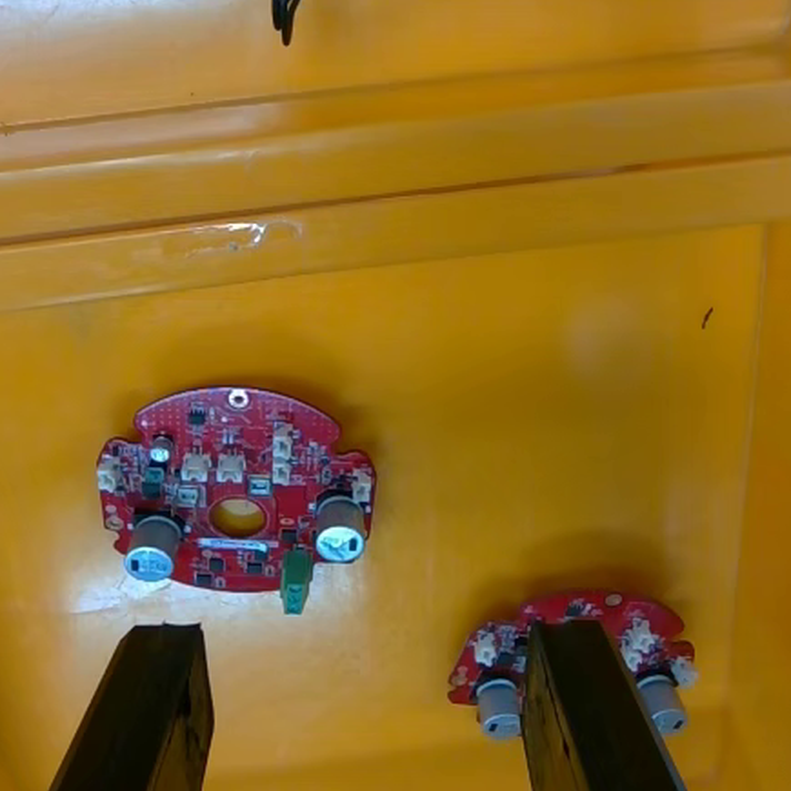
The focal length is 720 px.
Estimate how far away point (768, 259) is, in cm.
23.3
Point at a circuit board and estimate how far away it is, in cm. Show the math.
Pixel: (188, 460)
Opposite edges: (100, 490), (373, 490)
Span in pixels = 373 − 100 = 273 px
Physical span ≈ 8.9 cm
Distance from the camera = focal length × physical span ÷ span in pixels = 720 × 8.9 ÷ 273 = 23.5 cm
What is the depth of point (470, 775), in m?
0.303
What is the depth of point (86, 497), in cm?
24.9
